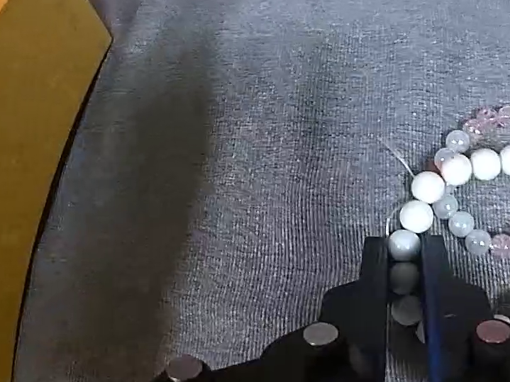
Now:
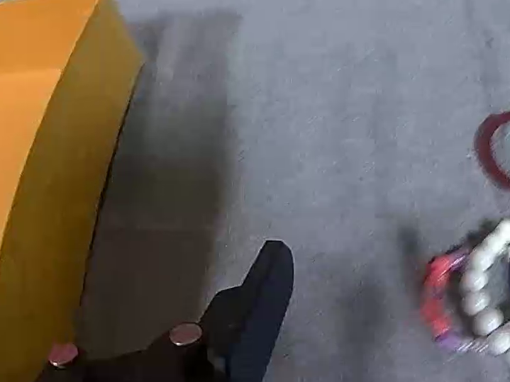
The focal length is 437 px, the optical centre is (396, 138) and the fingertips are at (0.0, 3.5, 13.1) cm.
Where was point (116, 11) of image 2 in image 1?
out of view
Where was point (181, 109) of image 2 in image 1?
[149, 106]
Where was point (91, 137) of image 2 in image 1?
[25, 136]
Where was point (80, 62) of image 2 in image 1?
[6, 36]
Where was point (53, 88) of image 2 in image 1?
out of view
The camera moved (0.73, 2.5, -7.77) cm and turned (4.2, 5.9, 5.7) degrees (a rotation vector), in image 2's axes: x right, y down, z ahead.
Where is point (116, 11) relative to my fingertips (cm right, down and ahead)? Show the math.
In image 1: out of view, so can't triangulate
Depth by eye ≈ 19.1 cm
Right of the camera ≈ -14.9 cm
Down from the camera ≈ -6.8 cm
Offset = (right, down, depth) - fingertips = (-14.9, -6.8, 19.1) - (0.0, 3.5, 13.1) = (-14.9, -10.3, 6.0) cm
Is that point where the fingertips would close? no
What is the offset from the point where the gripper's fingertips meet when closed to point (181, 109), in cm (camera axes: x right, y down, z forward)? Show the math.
In image 1: (149, 106)
Lens distortion: noticeable, but triangulation still works here
Corrected for the turn = (149, 106) rotated by (-4.2, -5.9, -5.7) degrees = (85, 166)
Disparity in x = 85 - 181 = -96 px
Pixels from centre = 85 - 396 = -311 px
Depth = (focal length · move right - pixels from centre · move ahead) / disparity = (437 · 0.73 - (-311) · (-7.77)) / (-96) = (319.01 - 2416.47) / (-96) = -2097.46 / (-96) = 21.8 cm
Right of the camera ≈ -11.7 cm
Down from the camera ≈ -1.6 cm
Offset = (right, down, depth) - fingertips = (-11.7, -1.6, 21.8) - (0.0, 3.5, 13.1) = (-11.7, -5.1, 8.7) cm
Is that point where the fingertips would close? no
